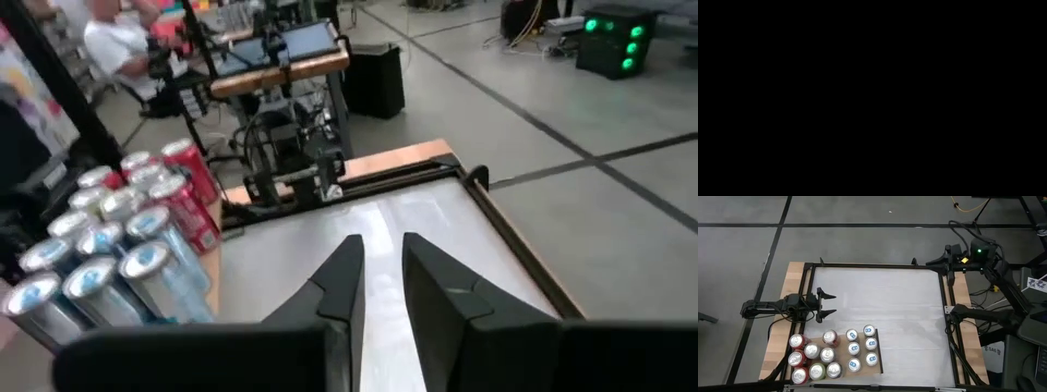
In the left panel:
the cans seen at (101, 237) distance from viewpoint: 42.5 centimeters.
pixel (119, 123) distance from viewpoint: 387.0 centimeters.
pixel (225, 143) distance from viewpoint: 316.8 centimeters.
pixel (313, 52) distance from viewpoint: 209.7 centimeters.
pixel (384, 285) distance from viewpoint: 63.8 centimeters.
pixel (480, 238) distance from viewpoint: 68.6 centimeters.
